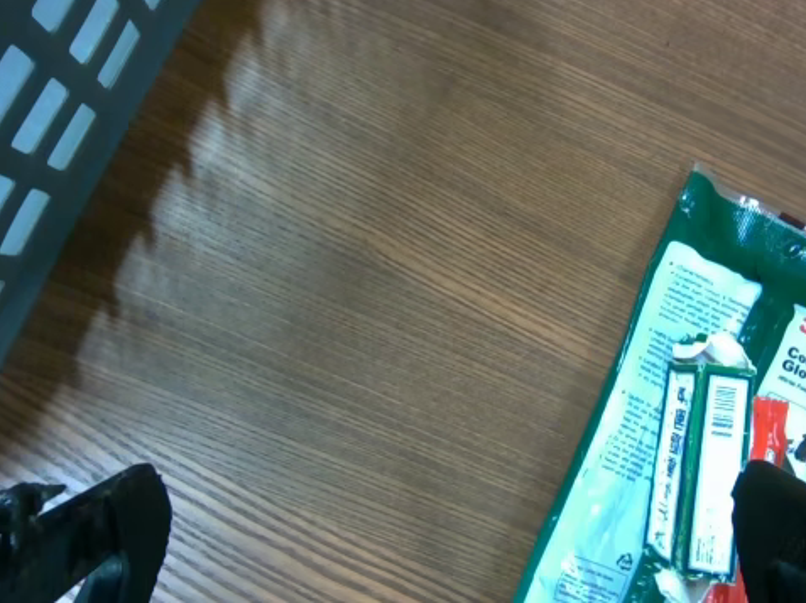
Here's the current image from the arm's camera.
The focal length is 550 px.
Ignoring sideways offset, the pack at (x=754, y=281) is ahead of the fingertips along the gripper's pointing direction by 7 in.
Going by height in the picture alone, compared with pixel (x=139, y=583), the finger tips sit higher.
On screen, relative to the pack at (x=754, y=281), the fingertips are lower.
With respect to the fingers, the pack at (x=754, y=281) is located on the right.
